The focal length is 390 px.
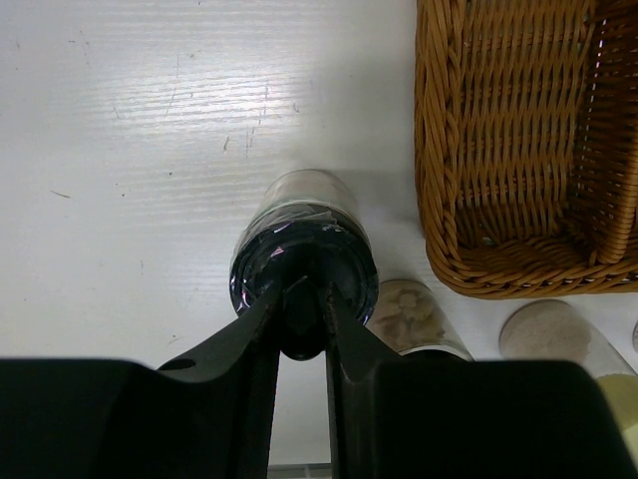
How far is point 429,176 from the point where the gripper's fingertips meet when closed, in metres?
0.090

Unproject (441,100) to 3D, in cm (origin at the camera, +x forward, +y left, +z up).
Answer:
(18.1, -5.7, 6.6)

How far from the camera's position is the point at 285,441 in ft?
0.243

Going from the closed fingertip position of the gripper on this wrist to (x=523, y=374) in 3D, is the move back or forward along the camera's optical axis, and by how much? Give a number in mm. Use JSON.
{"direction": "back", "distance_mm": 115}

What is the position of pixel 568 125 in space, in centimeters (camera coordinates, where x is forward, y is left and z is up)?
(23.7, -15.3, 7.2)

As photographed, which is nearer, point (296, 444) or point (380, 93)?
point (296, 444)

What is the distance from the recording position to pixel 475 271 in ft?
0.685

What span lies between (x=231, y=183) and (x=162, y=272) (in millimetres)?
83

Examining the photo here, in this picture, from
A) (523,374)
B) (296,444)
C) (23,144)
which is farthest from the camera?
(23,144)

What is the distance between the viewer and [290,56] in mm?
229

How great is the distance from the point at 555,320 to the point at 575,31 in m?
0.179

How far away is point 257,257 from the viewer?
0.160m

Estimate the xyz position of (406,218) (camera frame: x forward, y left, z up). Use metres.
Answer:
(0.262, -0.058, 0.017)

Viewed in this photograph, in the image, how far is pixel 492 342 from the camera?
29.6cm

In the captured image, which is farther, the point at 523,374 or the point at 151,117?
the point at 151,117

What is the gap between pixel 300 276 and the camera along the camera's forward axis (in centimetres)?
15.8

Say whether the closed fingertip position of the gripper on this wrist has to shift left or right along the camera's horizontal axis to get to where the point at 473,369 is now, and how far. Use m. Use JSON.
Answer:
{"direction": "right", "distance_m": 0.019}

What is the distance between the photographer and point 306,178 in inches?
9.13

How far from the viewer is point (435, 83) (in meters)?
0.180

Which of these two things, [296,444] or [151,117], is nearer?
[296,444]

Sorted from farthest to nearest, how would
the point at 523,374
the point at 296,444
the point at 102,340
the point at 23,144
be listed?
the point at 102,340
the point at 23,144
the point at 296,444
the point at 523,374

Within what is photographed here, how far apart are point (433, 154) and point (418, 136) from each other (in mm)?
49

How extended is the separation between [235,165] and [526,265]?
0.185 meters

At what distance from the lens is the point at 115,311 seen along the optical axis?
0.935ft

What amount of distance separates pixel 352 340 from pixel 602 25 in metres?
0.237

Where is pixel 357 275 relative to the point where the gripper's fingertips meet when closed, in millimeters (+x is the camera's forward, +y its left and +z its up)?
(13, -22, 3)

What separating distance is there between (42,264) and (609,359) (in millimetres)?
372
